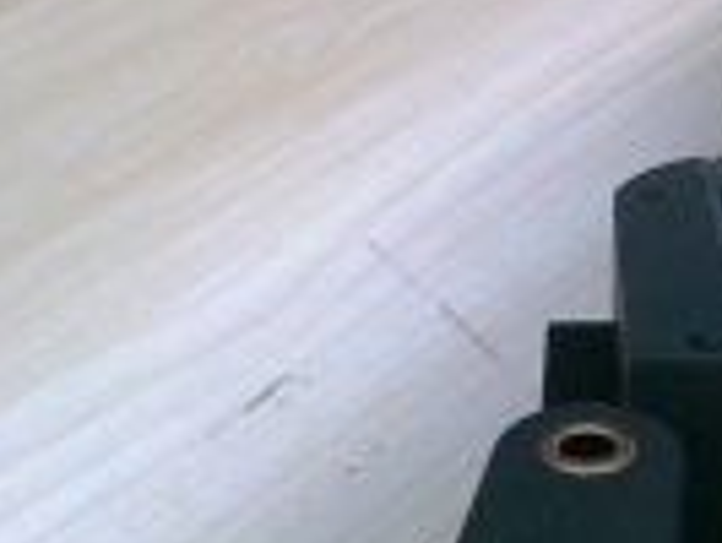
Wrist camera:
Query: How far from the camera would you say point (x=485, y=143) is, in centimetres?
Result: 30.8 cm.
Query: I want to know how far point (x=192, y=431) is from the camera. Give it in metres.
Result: 0.267 m.
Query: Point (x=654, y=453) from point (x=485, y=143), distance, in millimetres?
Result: 242 mm.
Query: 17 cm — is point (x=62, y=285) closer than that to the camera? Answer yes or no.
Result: No.
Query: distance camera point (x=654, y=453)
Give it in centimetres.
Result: 7.1 cm.
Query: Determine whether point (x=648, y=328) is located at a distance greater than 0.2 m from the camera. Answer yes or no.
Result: No.
